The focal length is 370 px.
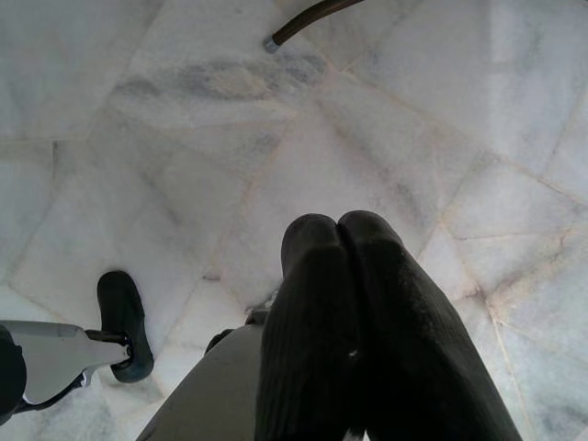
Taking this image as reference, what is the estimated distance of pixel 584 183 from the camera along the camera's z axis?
634 mm

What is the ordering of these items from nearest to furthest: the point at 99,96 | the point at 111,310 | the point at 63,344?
1. the point at 63,344
2. the point at 111,310
3. the point at 99,96

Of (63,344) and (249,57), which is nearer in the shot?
(63,344)

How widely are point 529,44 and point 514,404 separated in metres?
0.623

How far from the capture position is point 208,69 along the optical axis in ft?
2.185

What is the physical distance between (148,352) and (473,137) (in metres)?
0.675

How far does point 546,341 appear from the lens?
0.628 m

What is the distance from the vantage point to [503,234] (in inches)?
25.05

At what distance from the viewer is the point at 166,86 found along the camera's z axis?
669 mm

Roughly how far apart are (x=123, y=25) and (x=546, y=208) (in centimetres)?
82.4

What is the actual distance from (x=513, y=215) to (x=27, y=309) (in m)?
0.875

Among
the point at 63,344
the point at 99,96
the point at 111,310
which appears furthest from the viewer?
the point at 99,96

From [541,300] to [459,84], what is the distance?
39.8 centimetres

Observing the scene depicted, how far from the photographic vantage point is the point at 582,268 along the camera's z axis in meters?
0.629

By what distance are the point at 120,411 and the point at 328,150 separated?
58.4cm

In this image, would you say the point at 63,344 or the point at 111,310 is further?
the point at 111,310

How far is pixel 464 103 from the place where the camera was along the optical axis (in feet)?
2.116

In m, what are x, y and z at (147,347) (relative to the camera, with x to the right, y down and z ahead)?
(-0.254, 0.227, 0.635)

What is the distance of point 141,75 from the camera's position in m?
0.673

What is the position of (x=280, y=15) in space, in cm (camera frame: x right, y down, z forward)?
(-2.5, -36.1, 66.3)

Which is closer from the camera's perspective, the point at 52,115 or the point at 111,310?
the point at 111,310

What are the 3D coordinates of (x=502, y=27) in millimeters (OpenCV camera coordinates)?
(364, -332, 648)

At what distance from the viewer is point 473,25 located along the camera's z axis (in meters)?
0.649
